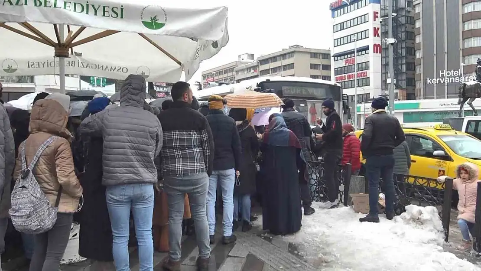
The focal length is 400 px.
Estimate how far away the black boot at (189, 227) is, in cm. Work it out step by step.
Edge pixels: (189, 218), (190, 235)
Physical span ≈ 24.4 cm
Span in pixels = √((190 − 189)² + (235 − 218)²) = 17 px
Depth = focal length × physical span ÷ span in pixels = 400 × 24.4 ÷ 17 = 574.1 cm
